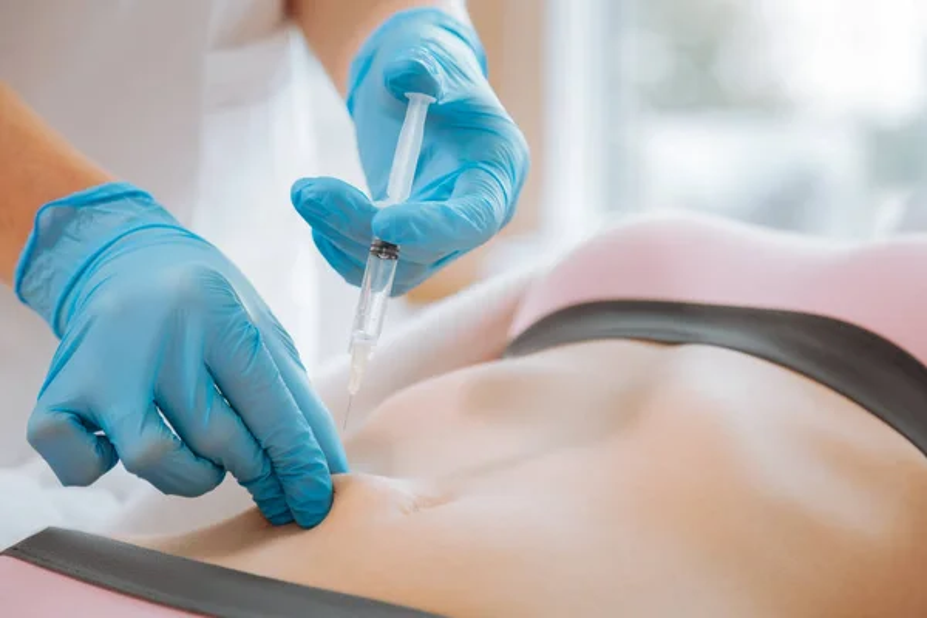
Q1. What's the range from the camera to the syringe at (385, 251)?
Options: 1.036 meters | 1.499 meters | 0.716 meters | 0.495 meters
A1. 0.716 meters

Q2. How wide does the blue latex glove at (167, 360) measure?
Options: 0.117 meters | 0.073 meters | 0.187 meters | 0.045 meters
A2. 0.117 meters

Q3. How far does the camera sit from the blue latex glove at (167, 360)?
Options: 0.659 meters | 0.355 meters | 0.191 meters
A3. 0.659 meters

